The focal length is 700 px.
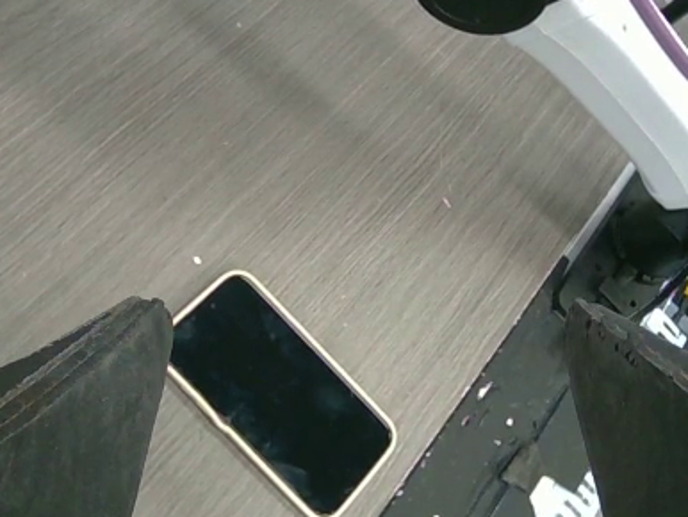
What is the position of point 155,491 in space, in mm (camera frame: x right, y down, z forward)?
(-103, 128, 395)

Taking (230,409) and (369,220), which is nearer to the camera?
(230,409)

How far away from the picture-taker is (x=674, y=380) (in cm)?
9.6

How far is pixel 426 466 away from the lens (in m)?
0.453

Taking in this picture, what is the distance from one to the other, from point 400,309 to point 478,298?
0.063 m

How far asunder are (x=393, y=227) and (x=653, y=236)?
196 mm

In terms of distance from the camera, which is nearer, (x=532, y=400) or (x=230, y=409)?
(x=230, y=409)

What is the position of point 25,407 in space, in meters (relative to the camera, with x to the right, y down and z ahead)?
(-0.041, 0.019, 0.092)

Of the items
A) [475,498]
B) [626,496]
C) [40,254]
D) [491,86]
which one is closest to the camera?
[626,496]

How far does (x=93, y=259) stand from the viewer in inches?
16.32

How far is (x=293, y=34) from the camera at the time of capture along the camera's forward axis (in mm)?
500

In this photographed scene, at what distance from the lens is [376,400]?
45.2 cm

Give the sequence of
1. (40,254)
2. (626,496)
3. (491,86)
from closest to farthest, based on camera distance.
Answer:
(626,496) < (40,254) < (491,86)

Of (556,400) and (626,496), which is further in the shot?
(556,400)

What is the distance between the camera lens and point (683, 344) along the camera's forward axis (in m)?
0.553

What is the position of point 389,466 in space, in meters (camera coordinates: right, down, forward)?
(0.029, 0.130, 0.444)

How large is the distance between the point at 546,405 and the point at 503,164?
0.183 metres

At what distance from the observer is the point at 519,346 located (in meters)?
0.499

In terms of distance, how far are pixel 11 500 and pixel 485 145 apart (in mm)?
486

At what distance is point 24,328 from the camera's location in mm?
393

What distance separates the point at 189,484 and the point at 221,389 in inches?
2.13

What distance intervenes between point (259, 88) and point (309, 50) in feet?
0.169

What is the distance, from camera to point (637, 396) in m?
0.109
